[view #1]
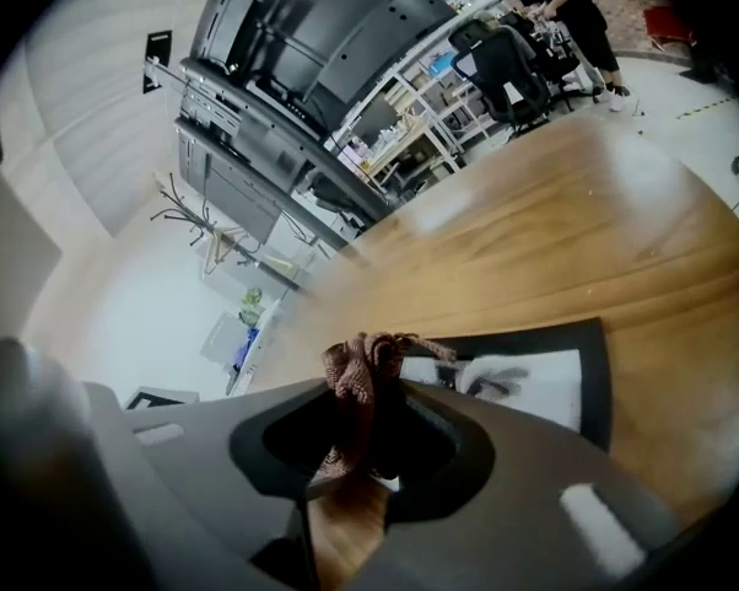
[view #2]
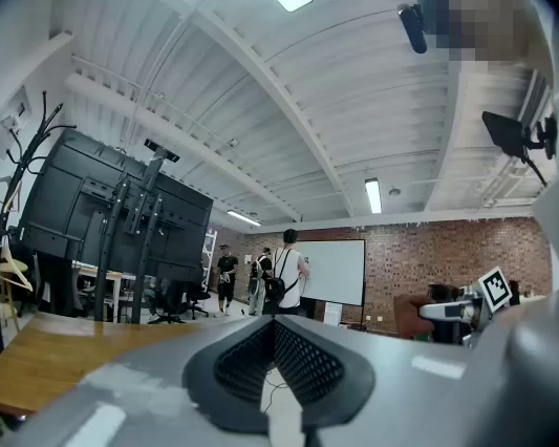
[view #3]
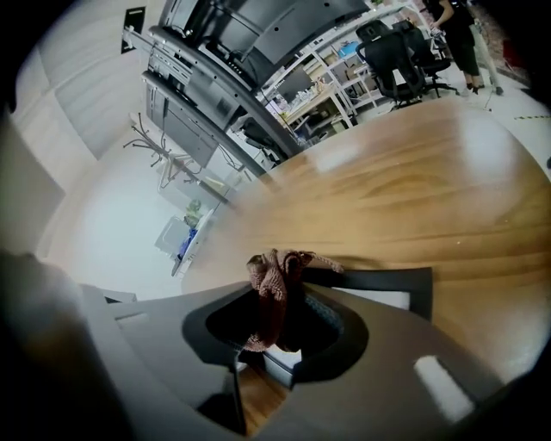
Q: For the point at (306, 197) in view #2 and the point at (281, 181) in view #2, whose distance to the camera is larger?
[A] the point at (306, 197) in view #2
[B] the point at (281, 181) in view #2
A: A
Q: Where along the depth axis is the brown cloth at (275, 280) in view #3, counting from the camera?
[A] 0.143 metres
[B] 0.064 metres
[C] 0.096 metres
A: C
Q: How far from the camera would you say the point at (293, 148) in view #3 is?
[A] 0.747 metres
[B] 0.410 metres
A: B
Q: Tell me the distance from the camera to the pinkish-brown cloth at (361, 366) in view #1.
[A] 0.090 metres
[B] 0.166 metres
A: A
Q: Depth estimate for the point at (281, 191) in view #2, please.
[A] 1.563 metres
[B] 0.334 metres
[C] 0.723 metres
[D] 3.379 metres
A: D
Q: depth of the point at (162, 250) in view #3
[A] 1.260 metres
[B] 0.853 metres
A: B
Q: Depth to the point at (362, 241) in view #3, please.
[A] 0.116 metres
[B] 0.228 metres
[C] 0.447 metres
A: A
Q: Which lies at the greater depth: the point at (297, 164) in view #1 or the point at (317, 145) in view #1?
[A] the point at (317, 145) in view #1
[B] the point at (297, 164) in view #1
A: B
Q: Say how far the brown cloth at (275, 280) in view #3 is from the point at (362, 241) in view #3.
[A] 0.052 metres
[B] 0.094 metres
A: B
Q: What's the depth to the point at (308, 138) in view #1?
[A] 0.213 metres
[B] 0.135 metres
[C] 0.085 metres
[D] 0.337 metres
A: D
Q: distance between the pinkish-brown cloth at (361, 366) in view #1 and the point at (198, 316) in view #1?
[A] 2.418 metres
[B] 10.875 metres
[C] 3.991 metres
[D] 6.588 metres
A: A
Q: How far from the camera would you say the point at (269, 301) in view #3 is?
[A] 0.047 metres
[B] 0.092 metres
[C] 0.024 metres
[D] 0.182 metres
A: B
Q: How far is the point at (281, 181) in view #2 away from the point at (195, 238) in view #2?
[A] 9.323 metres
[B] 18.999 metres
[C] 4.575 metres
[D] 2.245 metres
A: D
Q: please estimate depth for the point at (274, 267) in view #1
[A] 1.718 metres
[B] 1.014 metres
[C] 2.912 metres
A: B
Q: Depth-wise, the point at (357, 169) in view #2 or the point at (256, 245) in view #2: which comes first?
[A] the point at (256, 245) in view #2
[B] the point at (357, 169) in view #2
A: B
